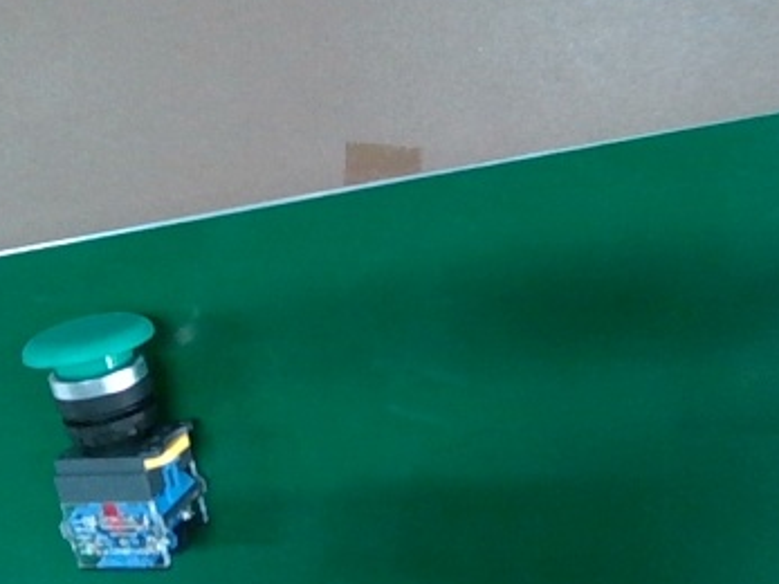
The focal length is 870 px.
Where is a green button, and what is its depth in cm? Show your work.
Pixel: (88, 347)
Edges: (26, 363), (154, 331)
Apparent span = √((154 - 26)² + (363 - 331)²) = 132 px
Physical span ≈ 3.9 cm
Distance = focal length × physical span / apparent span = 870 × 3.9 / 132 = 25.7 cm
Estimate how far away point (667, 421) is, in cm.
24.7
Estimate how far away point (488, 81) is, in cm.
30.6
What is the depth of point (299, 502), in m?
0.280
